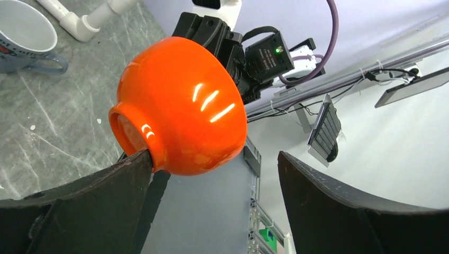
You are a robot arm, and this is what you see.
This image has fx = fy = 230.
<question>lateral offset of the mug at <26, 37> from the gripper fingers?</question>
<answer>left by 25.8 centimeters</answer>
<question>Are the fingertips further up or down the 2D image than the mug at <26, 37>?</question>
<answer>down</answer>
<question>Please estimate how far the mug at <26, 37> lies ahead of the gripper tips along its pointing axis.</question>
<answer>20.0 centimeters</answer>
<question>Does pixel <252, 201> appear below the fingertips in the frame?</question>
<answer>yes</answer>
